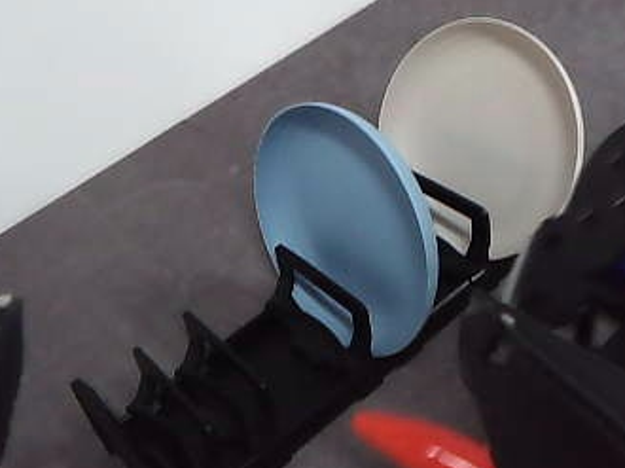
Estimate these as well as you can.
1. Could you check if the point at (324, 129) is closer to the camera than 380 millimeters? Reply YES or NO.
NO
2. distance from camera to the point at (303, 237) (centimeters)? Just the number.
72.9
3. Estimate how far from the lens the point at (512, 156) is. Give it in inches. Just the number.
29.1
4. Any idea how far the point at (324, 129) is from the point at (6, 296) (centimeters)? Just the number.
38.3
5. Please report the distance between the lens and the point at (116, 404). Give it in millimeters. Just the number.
720
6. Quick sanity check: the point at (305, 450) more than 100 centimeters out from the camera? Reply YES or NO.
NO
